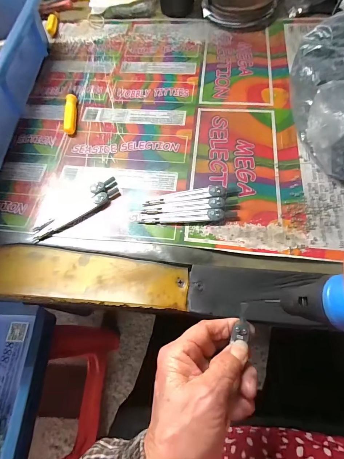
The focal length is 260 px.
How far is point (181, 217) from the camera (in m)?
0.296
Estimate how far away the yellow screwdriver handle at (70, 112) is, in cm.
38.6
